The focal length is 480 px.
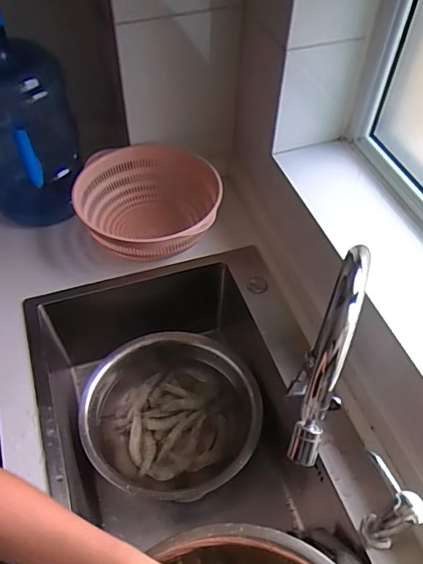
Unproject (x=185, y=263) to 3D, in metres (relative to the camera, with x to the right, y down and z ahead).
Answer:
(-0.051, -0.033, 0.916)

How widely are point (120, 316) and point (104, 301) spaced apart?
0.054 meters

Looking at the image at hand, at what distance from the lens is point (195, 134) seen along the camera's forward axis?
1.416 meters

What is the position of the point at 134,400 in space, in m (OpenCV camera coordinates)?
(-0.151, 0.231, 0.901)

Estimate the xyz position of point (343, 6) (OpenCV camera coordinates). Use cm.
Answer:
(18.8, -38.8, 73.3)

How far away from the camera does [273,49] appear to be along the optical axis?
40.15 inches

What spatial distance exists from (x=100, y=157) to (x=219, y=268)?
1.037ft

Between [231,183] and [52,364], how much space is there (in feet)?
1.776

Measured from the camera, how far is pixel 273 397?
0.898 metres

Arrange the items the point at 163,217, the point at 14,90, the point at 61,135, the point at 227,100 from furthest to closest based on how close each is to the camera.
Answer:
the point at 227,100 > the point at 163,217 > the point at 61,135 > the point at 14,90

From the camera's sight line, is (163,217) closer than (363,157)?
No

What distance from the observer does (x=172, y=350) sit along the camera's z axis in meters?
0.936

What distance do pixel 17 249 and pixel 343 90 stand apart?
71.7 cm

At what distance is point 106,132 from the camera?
4.333 ft

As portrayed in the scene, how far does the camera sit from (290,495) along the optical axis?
0.812 m

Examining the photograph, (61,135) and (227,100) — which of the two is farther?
(227,100)

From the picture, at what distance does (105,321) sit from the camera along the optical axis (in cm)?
92.4

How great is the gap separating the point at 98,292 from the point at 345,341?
1.828ft

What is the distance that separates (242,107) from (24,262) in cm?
66.4

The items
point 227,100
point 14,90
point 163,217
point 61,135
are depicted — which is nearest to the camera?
point 14,90

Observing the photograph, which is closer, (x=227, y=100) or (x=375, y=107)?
(x=375, y=107)

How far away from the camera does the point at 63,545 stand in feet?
1.307

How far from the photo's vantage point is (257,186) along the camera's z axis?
42.47 inches
